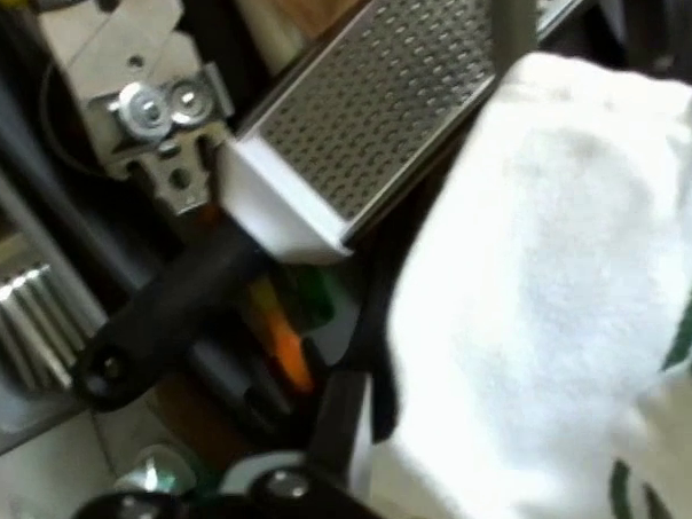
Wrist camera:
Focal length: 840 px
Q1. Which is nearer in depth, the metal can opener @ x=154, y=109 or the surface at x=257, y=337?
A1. The metal can opener @ x=154, y=109

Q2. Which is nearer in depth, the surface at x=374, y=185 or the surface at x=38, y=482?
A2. The surface at x=374, y=185

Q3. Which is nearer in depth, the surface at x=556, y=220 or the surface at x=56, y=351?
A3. The surface at x=556, y=220

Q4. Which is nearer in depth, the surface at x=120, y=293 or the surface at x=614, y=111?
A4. The surface at x=614, y=111

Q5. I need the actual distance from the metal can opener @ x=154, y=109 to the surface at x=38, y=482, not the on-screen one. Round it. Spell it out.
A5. Eight inches

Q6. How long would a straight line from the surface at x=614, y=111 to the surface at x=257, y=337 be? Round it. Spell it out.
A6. Eight inches

